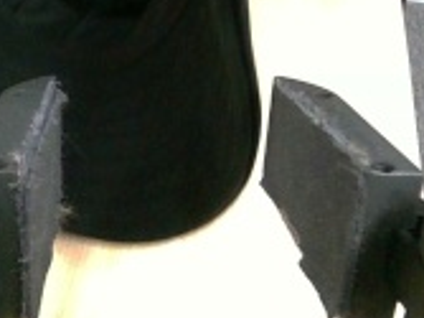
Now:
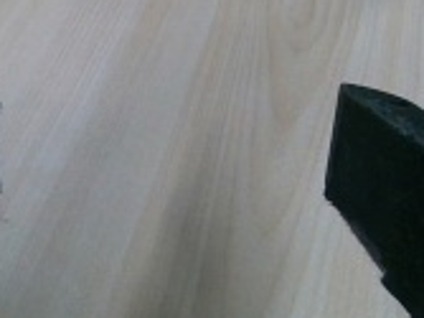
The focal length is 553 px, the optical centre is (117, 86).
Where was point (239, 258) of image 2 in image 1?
out of view
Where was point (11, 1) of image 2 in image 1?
out of view
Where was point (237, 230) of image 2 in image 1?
out of view
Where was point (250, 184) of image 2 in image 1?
out of view
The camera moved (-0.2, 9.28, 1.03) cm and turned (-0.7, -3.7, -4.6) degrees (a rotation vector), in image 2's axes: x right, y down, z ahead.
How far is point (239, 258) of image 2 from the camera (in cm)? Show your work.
Same point in image 1: out of view, so can't triangulate
Depth by eye: about 16.9 cm
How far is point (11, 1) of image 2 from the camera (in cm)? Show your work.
Same point in image 1: out of view, so can't triangulate
Depth by eye: about 24.1 cm
